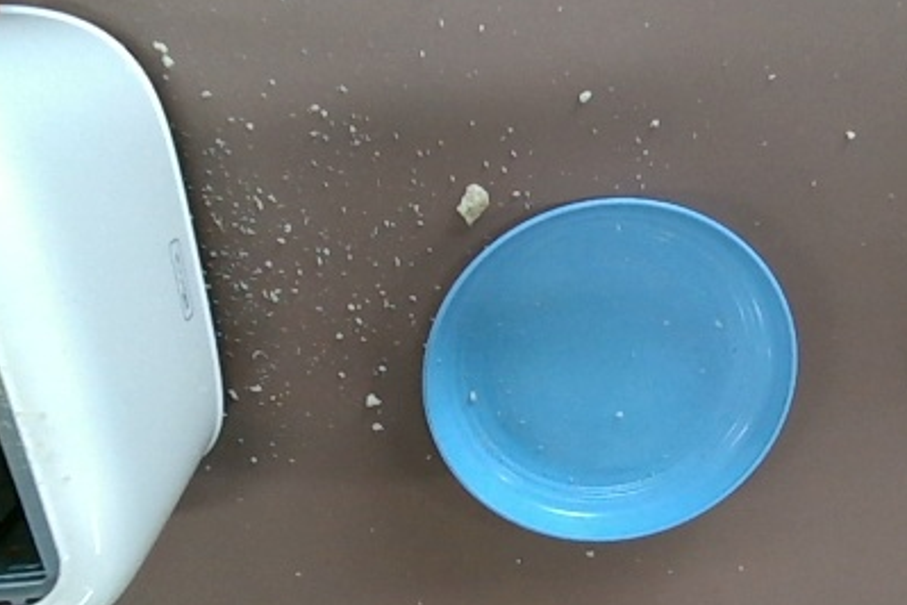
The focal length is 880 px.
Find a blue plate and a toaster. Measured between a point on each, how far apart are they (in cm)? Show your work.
Blue plate: pixel (610, 371), depth ≈ 48.1 cm
Toaster: pixel (14, 285), depth ≈ 27.9 cm
Gap across the image ≈ 20.7 cm
Depth gap = 48.1 - 27.9 = 20.2 cm
Straight-line distance = √(gap across the image² + depth gap²) = √(20.7² + 20.2²) = 28.9 cm
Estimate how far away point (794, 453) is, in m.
0.520
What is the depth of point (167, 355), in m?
0.378
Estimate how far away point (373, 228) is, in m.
0.441
